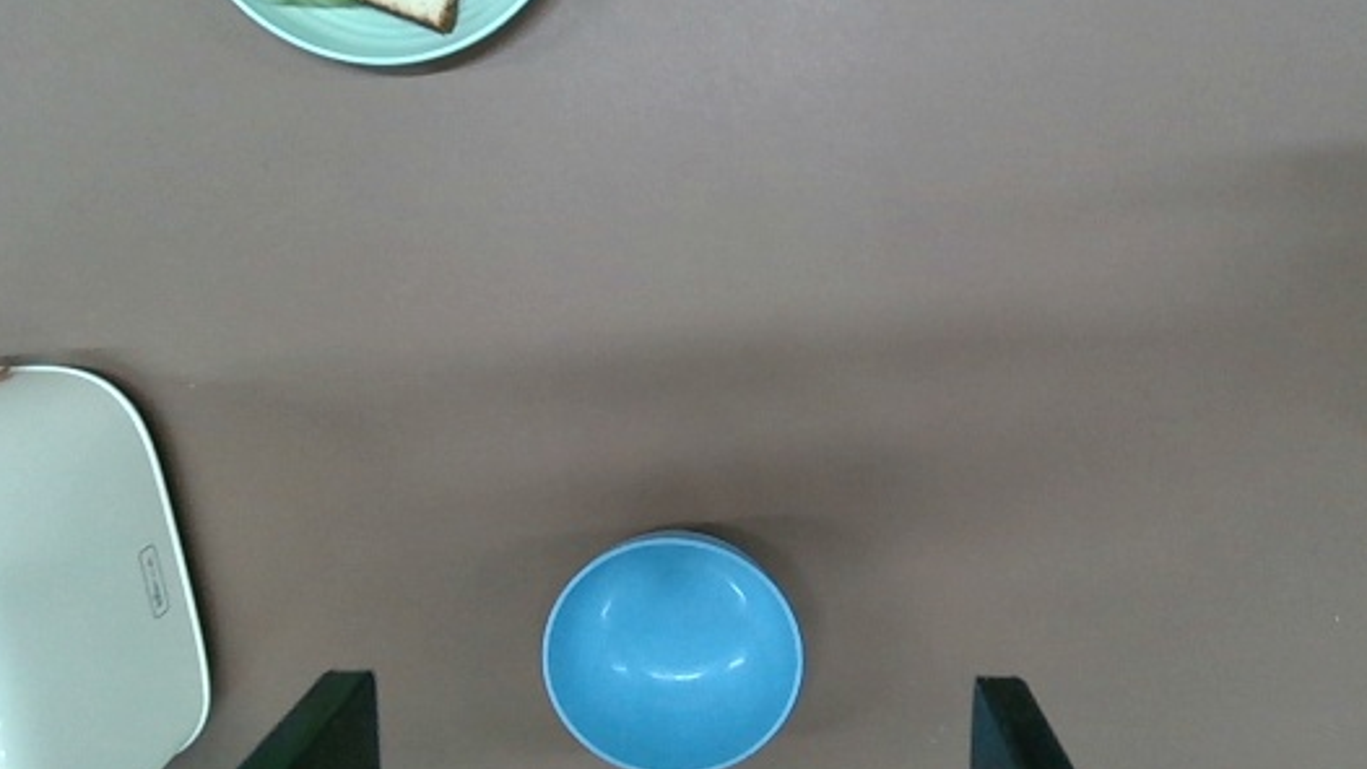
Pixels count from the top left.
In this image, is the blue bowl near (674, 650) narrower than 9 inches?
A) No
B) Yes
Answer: B) Yes
